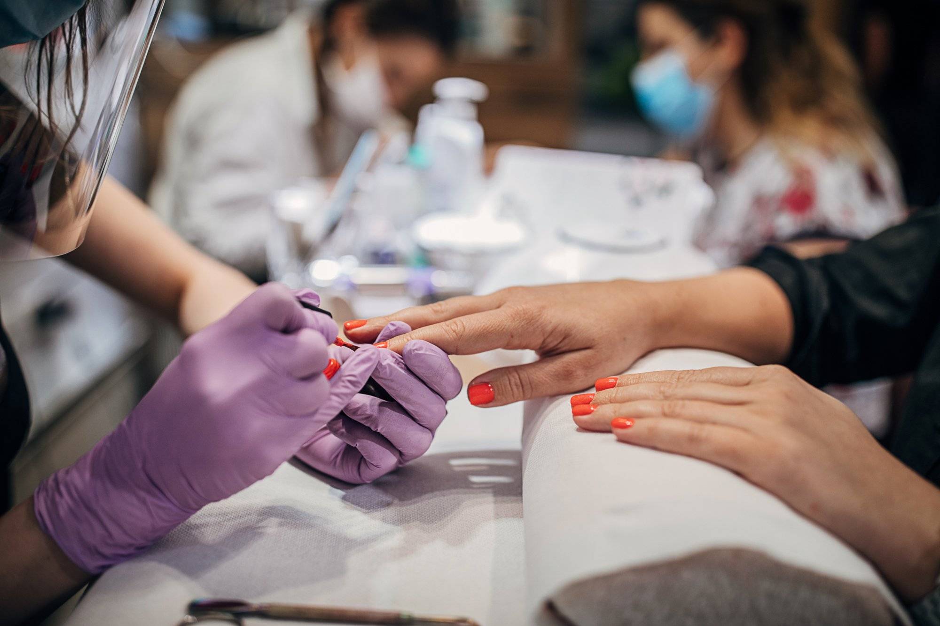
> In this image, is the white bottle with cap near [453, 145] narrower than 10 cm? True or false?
true
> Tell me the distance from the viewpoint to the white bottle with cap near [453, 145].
92.7 cm
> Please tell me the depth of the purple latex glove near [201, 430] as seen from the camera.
39.9 cm
